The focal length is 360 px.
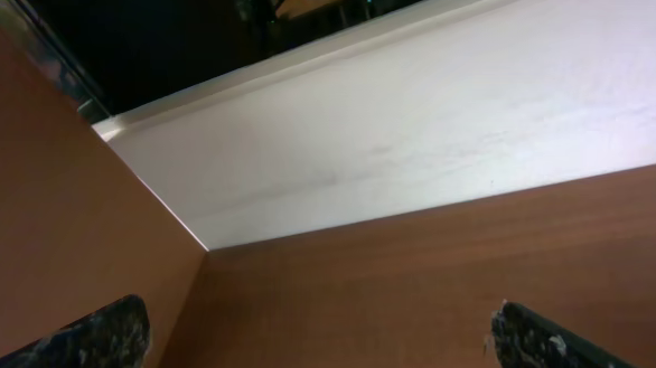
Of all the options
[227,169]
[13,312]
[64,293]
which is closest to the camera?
[13,312]

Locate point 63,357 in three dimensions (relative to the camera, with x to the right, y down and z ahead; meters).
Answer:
(-0.047, 0.031, 0.063)

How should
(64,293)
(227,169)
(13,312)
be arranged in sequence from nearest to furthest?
(13,312) → (64,293) → (227,169)

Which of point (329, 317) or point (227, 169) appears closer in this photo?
point (329, 317)

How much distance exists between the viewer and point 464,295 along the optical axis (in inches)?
23.47

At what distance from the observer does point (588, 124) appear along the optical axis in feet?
2.004

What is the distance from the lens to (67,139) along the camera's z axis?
2.187ft

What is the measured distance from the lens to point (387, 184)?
743mm

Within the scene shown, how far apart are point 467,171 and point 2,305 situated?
0.781 m

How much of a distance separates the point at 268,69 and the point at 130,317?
0.597 meters

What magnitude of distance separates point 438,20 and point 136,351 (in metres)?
0.568

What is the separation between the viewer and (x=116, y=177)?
750mm

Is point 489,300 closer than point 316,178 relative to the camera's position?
Yes

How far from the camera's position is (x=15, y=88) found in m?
0.601

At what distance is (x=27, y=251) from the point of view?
1.829 ft

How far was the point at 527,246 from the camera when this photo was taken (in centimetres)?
61.9

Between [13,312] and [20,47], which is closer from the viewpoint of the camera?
[13,312]

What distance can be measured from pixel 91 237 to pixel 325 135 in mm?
469

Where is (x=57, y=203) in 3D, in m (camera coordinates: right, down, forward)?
(-0.464, 0.033, 0.620)

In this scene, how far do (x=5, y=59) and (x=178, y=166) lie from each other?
0.322m

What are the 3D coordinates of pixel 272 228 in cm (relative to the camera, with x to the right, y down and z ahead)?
(-13.3, 10.7, 87.1)

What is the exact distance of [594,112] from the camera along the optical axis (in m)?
0.594

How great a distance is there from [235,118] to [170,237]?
0.361m
